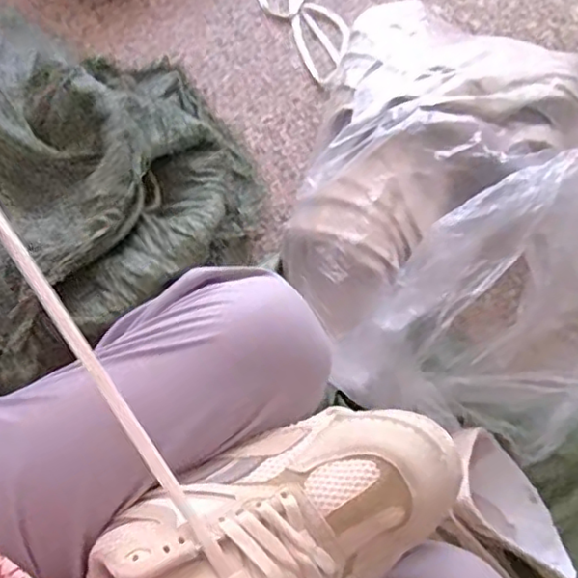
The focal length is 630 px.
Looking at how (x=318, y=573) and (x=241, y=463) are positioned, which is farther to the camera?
(x=241, y=463)

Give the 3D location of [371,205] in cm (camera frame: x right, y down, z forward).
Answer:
(9.1, -9.2, 72.8)

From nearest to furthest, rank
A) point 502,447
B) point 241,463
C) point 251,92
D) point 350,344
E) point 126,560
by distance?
point 126,560
point 241,463
point 350,344
point 502,447
point 251,92

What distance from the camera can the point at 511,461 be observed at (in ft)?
2.625

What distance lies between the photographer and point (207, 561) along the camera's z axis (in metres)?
0.316

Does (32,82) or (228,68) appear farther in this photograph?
(228,68)

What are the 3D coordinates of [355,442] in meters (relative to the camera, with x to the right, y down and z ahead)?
(0.037, 0.086, 0.349)

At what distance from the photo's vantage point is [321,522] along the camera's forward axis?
0.333 m

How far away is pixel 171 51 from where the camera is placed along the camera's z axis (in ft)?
3.148

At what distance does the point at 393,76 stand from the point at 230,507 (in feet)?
2.010

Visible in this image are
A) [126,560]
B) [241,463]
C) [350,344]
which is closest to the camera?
[126,560]

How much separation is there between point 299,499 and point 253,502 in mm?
25

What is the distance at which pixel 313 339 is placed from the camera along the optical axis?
1.338ft

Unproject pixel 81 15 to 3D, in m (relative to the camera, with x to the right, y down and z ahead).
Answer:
(-0.313, -0.408, 0.965)

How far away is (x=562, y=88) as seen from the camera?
755 millimetres

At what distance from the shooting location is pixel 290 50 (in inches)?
38.48

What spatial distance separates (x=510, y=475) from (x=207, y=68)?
70.5cm

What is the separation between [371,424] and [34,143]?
63.6cm

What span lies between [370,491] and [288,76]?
75.8 cm

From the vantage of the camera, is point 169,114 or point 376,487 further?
point 169,114

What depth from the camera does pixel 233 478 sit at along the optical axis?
351 millimetres

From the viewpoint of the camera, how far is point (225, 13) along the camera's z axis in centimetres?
99.6

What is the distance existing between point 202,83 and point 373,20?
25.4 centimetres
